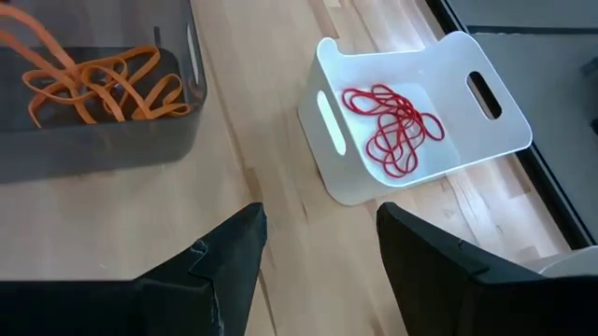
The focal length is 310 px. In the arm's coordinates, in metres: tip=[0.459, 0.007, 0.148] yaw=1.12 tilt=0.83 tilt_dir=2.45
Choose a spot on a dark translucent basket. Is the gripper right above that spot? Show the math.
Dark translucent basket: pixel (98, 28)
Going straight down, the gripper lands at: (263, 268)
Gap right in the image ≈ -0.164 m
Gap up in the image ≈ 0.198 m
Image right, in the arm's axes = (cos(yaw), sin(yaw)) = (cos(1.12), sin(1.12)) = (0.436, 0.900)
Image up, in the arm's axes = (-sin(yaw), cos(yaw)) = (-0.900, 0.436)
Move = gap right · image right + gap up · image up = -0.164 · (0.436, 0.900) + 0.198 · (-0.900, 0.436) = (-0.250, -0.061) m
Goal = tip + move = (0.459, 0.007) + (-0.250, -0.061) = (0.209, -0.054) m
Distance to move = √((-0.250)² + (-0.061)²) = 0.257 m
Lined up (within 0.02 m)? 0.257 ≥ 0.02, so no
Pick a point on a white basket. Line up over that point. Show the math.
White basket: pixel (424, 74)
Going straight down, the gripper lands at: (263, 268)
Gap right in the image ≈ 0.179 m
Gap up in the image ≈ 0.224 m
Image right, in the arm's axes = (cos(yaw), sin(yaw)) = (cos(1.12), sin(1.12)) = (0.436, 0.900)
Image up, in the arm's axes = (-sin(yaw), cos(yaw)) = (-0.900, 0.436)
Move = gap right · image right + gap up · image up = 0.179 · (0.436, 0.900) + 0.224 · (-0.900, 0.436) = (-0.124, 0.259) m
Goal = tip + move = (0.459, 0.007) + (-0.124, 0.259) = (0.335, 0.266) m
Distance to move = √((-0.124)² + 0.259²) = 0.287 m
Lined up before moving (within 0.02 m)? 0.287 ≥ 0.02, so no
